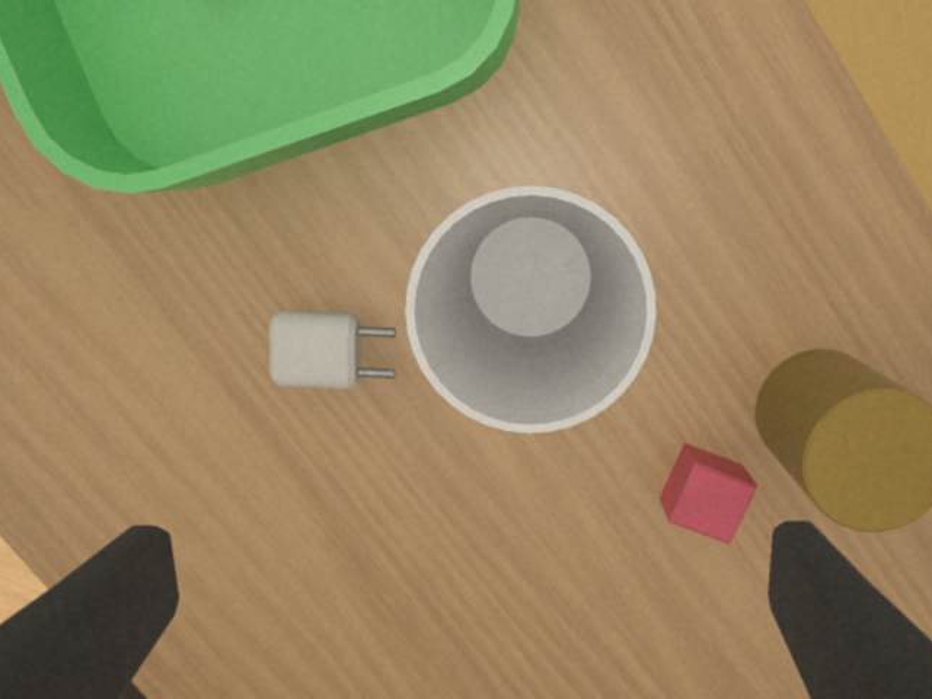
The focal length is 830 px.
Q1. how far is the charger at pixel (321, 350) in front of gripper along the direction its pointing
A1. 23.9 cm

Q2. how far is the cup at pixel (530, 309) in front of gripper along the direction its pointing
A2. 25.6 cm

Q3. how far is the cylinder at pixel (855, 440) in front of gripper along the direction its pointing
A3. 18.5 cm

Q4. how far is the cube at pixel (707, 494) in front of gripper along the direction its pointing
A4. 22.5 cm

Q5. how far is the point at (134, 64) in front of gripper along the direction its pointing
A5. 26.3 cm

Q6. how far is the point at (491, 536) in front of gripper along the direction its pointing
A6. 25.3 cm

